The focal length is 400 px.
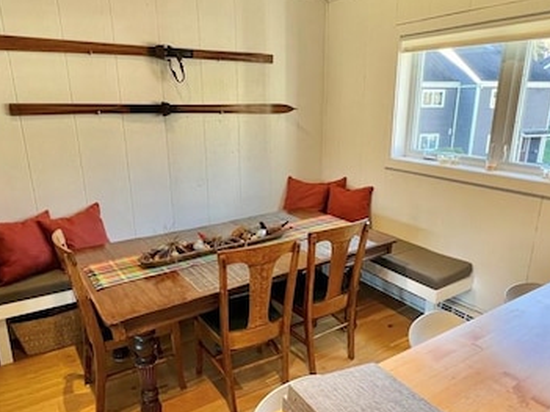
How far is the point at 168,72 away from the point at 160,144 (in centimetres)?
49

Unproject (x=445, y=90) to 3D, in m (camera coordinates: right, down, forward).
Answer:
(1.17, -0.78, 2.72)

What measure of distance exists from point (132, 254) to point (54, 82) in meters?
1.13

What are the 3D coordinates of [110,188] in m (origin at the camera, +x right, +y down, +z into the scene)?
(-1.10, -0.11, 2.78)

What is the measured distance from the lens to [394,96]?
2899mm

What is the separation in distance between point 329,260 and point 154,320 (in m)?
0.93

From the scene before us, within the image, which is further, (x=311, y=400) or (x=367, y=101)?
(x=367, y=101)

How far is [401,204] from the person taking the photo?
294cm

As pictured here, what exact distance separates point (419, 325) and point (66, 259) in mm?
1521

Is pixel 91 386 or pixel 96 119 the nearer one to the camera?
pixel 91 386

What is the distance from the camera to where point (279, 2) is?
10.4 feet

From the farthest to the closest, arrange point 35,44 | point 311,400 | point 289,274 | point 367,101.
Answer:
point 367,101 → point 35,44 → point 289,274 → point 311,400

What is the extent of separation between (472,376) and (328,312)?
1329 mm

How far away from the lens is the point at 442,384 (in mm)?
901

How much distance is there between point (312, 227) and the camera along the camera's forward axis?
273 centimetres

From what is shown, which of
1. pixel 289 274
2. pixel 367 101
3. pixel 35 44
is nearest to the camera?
pixel 289 274

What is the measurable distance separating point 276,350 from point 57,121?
192 centimetres

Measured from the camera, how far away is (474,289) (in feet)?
8.26

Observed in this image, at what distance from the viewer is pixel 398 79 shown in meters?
2.87

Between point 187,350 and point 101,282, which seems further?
point 187,350

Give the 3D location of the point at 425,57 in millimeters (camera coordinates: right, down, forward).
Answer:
(1049, -1024, 2781)

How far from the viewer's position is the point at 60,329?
8.26 feet

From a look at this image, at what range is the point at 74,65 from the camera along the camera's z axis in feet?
8.31
